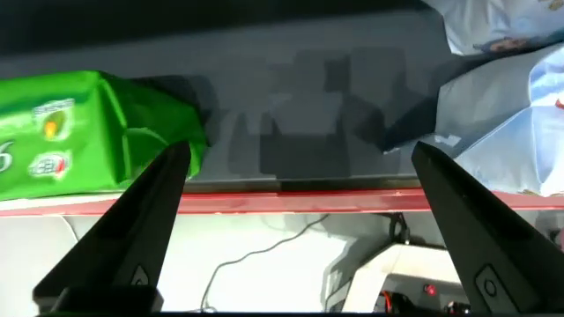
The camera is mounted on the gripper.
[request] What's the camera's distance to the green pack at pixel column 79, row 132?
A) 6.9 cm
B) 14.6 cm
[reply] B) 14.6 cm
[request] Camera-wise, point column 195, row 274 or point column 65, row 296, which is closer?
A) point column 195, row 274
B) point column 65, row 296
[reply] B) point column 65, row 296
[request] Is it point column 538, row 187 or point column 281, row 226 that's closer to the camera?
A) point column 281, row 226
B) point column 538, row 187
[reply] B) point column 538, row 187
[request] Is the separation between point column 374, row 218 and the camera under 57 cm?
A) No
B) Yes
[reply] A) No
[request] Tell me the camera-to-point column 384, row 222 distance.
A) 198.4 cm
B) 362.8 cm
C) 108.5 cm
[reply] C) 108.5 cm
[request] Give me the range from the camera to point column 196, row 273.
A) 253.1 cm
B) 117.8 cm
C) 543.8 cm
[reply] B) 117.8 cm
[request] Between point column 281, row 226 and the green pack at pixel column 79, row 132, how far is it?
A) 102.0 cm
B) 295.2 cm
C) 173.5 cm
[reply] A) 102.0 cm
